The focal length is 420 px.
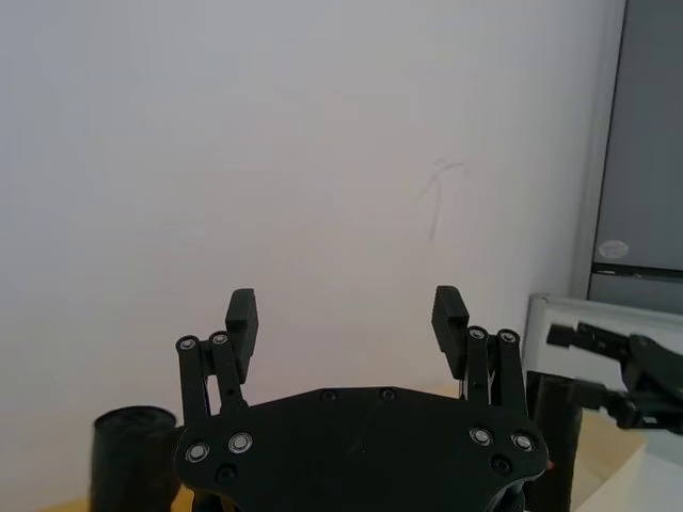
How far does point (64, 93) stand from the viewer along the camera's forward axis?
335mm

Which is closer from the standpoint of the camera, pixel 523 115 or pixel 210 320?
pixel 210 320

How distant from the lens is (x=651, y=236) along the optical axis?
1034mm

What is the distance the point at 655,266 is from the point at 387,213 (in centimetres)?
81.8

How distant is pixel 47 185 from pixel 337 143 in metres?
0.321

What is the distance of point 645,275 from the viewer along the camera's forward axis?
40.90 inches

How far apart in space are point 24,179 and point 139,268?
111mm

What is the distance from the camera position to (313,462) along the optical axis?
9.6 centimetres

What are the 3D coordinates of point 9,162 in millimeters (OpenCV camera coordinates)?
(-253, -75, 316)

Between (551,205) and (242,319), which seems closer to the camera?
(242,319)

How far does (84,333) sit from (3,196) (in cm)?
12.4

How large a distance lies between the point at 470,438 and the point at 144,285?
1.183 feet

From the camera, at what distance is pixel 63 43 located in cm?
33.2

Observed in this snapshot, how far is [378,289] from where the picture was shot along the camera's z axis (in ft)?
2.035

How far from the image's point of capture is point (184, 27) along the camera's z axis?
0.394 metres

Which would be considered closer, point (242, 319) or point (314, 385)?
point (242, 319)

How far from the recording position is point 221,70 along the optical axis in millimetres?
424

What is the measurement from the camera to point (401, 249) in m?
0.649

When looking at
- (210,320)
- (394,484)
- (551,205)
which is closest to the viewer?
(394,484)

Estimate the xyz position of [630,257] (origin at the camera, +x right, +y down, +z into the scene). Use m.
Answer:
(0.734, -0.008, 1.063)

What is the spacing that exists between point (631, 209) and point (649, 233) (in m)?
0.073

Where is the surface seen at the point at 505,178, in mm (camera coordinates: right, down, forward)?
(323, -163, 831)

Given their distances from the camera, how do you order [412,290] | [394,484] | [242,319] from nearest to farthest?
[394,484], [242,319], [412,290]
